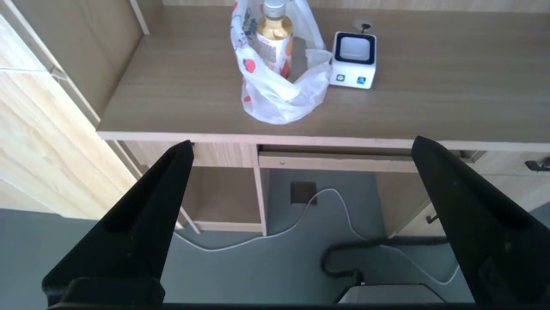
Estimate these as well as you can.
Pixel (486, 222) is 35.6 cm above the table.
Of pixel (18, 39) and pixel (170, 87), pixel (18, 39) is higher.
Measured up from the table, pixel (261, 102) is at 5.2 cm.
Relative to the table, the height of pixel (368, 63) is 5.6 cm.
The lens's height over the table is 43.6 cm.
